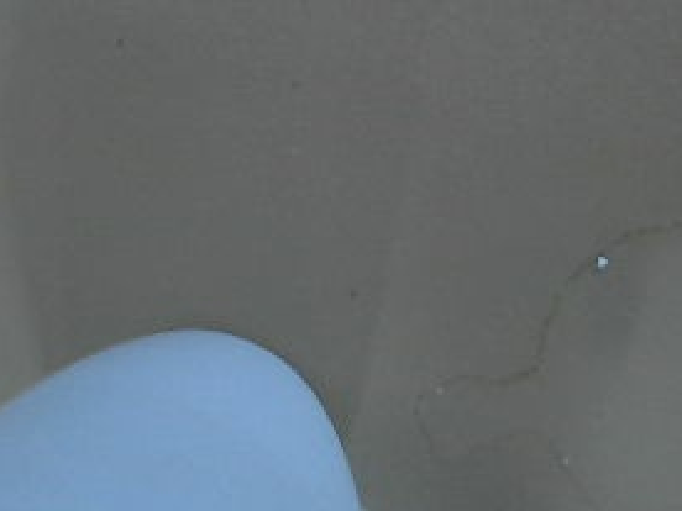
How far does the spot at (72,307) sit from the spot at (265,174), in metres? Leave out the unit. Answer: 0.048
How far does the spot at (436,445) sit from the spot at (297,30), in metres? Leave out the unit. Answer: 0.085
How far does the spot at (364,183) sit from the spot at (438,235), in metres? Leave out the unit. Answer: 0.017
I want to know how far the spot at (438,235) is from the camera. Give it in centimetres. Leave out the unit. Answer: 21.8
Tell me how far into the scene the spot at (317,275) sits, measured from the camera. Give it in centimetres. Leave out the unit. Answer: 22.1
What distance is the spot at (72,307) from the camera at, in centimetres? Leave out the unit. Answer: 22.6
